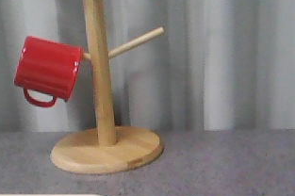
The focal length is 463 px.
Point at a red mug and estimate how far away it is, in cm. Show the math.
Location: (46, 71)
Edges: (17, 66), (76, 81)
Apparent span = √((76 − 17)² + (81 − 66)²) = 61 px
Actual span ≈ 6.8 cm
Depth = focal length × actual span ÷ apparent span = 463 × 6.8 ÷ 61 = 51.6 cm
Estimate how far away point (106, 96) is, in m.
0.61
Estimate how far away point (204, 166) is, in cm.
58.3
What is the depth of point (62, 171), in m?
0.58
